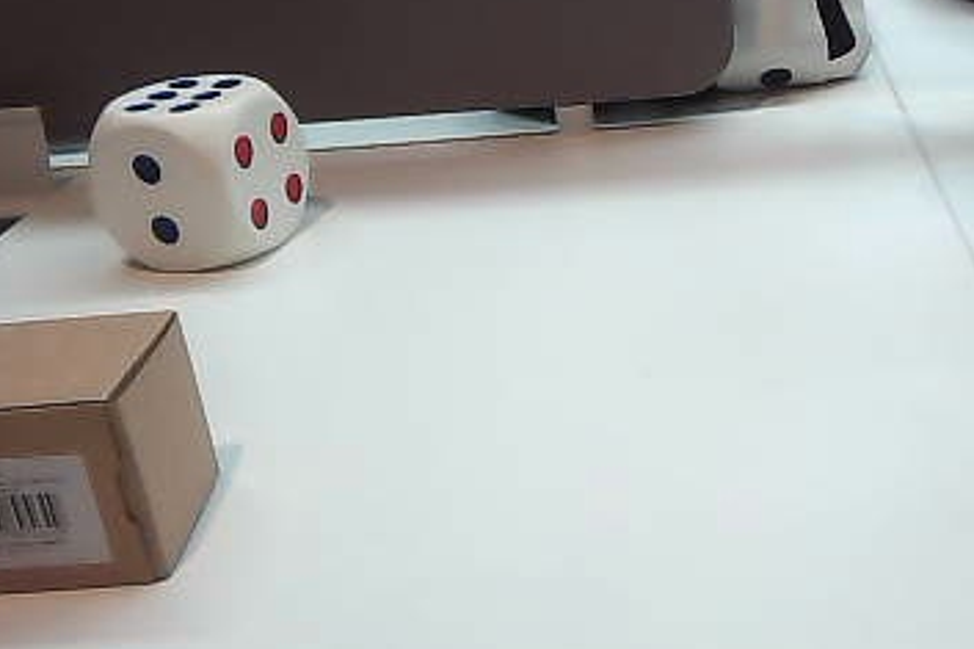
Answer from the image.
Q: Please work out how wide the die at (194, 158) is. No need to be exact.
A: The die at (194, 158) measures 0.11 meters across.
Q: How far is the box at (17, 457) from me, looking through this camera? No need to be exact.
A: The photo places the box at (17, 457) at a depth of 0.39 meters.
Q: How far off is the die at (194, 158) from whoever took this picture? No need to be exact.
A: Seen from the camera, the die at (194, 158) lies at a depth of 0.61 meters.
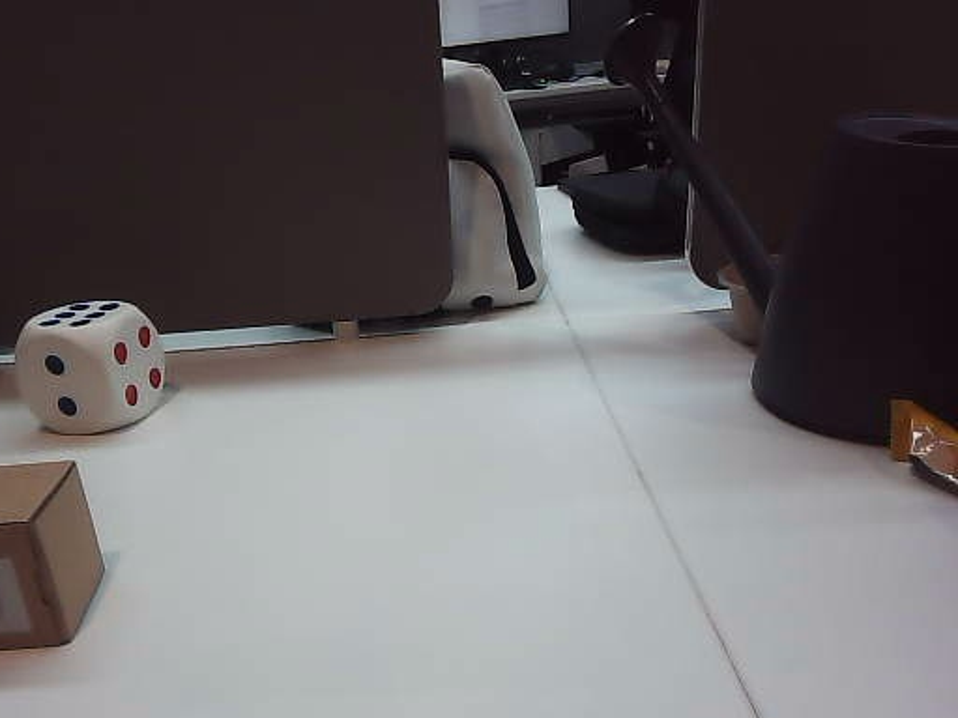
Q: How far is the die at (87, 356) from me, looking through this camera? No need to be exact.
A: The photo places the die at (87, 356) at a depth of 0.61 meters.
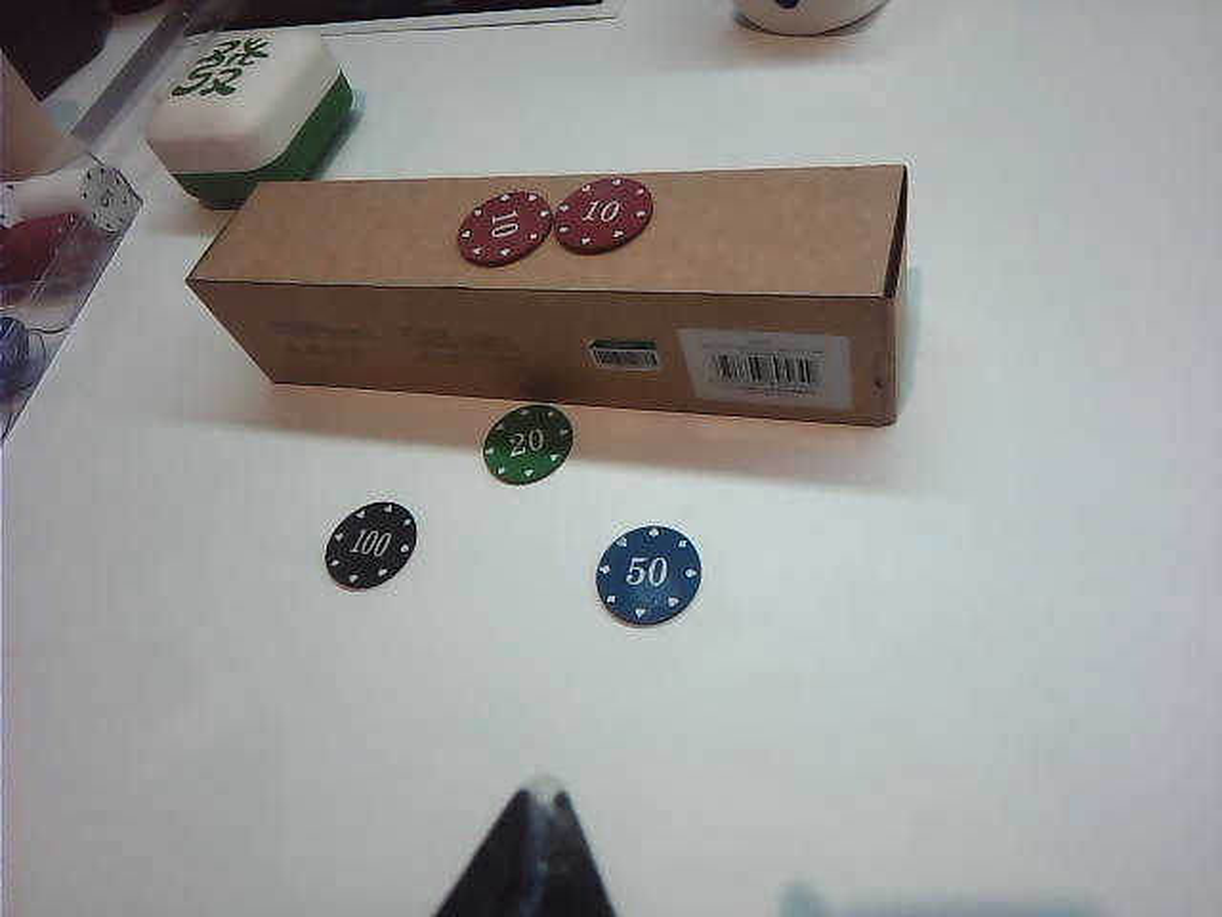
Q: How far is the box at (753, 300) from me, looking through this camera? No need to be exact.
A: The photo places the box at (753, 300) at a depth of 0.29 meters.
